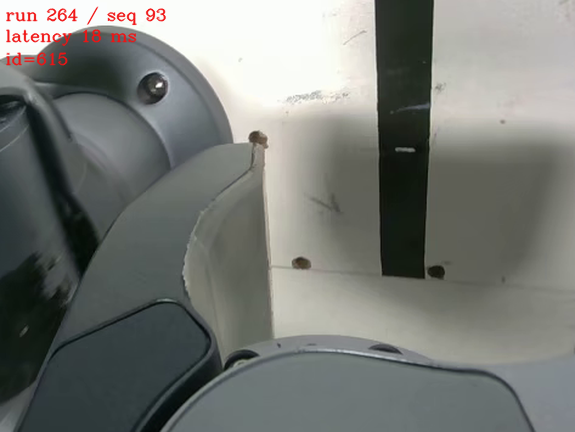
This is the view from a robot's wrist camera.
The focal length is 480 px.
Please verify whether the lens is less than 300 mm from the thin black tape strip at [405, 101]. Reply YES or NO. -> YES
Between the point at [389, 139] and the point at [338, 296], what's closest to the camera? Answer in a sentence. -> Between the point at [389, 139] and the point at [338, 296], the lens is nearest to the point at [389, 139].
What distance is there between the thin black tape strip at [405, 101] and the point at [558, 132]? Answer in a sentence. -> The distance from the thin black tape strip at [405, 101] to the point at [558, 132] is 57 mm.
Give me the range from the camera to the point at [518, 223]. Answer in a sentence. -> The distance between the lens and the point at [518, 223] is 205 mm.
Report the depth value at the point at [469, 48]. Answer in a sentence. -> Measured from the camera, the point at [469, 48] is 170 mm away.
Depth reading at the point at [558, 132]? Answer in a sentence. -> Seen from the camera, the point at [558, 132] lies at a depth of 180 mm.
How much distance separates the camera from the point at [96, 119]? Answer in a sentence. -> The point at [96, 119] appears at a camera distance of 174 mm.
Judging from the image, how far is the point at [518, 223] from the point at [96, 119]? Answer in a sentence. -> Between the point at [518, 223] and the point at [96, 119], the distance is 176 mm.
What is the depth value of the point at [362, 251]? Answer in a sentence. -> The point at [362, 251] appears at a camera distance of 232 mm.
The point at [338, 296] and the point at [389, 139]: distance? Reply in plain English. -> Straight-line distance, the point at [338, 296] to the point at [389, 139]: 93 mm.
